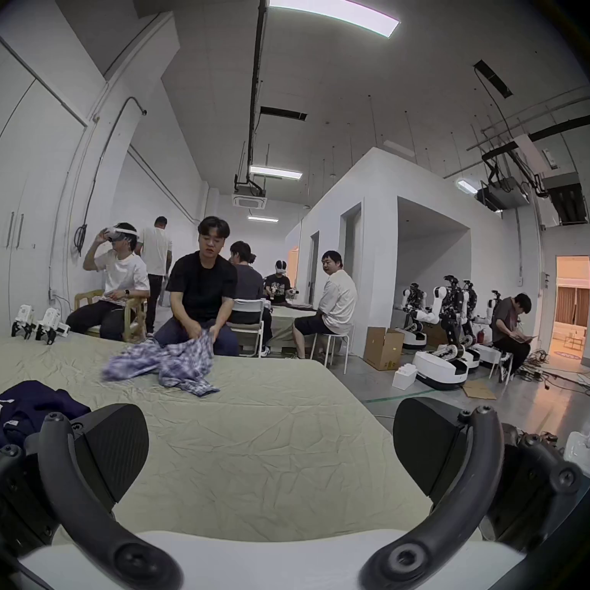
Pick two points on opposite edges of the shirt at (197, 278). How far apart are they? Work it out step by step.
Real span ≈ 40.1 cm
Edges: (177, 260), (221, 300)
Apparent span = sqrt((221 - 177)^2 + (300 - 260)^2) = 59 px
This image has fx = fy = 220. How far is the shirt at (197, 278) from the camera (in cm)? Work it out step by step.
Depth = focal length * real span / apparent span = 220 * 40.1 / 59 = 149.5 cm
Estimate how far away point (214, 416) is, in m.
0.57
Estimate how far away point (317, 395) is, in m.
0.75
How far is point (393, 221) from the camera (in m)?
2.63
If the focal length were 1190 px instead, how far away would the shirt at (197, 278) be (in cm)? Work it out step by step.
Depth = focal length * real span / apparent span = 1190 * 40.1 / 59 = 808.8 cm
